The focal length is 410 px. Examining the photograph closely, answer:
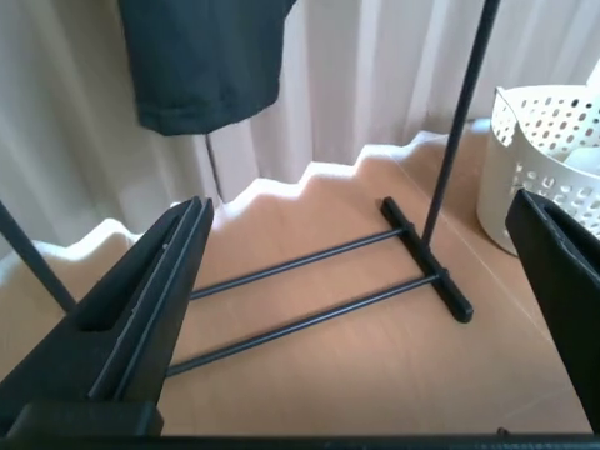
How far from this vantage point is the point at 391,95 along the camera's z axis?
1.23m

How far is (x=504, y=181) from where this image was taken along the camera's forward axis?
0.93 meters

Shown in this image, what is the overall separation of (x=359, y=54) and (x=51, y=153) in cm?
78.6

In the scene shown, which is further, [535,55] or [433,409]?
[535,55]

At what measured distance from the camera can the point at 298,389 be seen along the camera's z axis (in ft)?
2.75

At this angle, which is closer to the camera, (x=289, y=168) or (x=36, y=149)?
(x=36, y=149)

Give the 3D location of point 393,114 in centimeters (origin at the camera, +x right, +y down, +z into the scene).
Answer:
(29.6, -35.3, 127.7)

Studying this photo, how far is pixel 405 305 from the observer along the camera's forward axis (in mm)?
962

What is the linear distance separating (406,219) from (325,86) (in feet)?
1.41

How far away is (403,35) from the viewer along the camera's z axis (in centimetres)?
109.2

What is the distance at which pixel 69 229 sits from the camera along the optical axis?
1.11 m

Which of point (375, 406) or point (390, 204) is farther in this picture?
point (390, 204)

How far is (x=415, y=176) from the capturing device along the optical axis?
4.236ft

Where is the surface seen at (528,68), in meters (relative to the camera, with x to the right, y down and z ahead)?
(0.782, -0.539, 1.334)

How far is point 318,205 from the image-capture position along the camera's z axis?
4.001 feet

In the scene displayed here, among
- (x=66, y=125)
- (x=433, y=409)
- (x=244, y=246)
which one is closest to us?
(x=433, y=409)

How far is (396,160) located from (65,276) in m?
1.03

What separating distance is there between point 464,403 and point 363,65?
87.4cm

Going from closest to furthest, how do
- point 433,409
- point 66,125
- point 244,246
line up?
point 433,409
point 66,125
point 244,246

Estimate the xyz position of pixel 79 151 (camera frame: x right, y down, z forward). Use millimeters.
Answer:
(-517, -172, 989)

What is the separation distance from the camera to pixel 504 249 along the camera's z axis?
1.05 metres

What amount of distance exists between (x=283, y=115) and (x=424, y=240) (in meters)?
0.50

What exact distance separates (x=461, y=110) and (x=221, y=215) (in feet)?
2.37
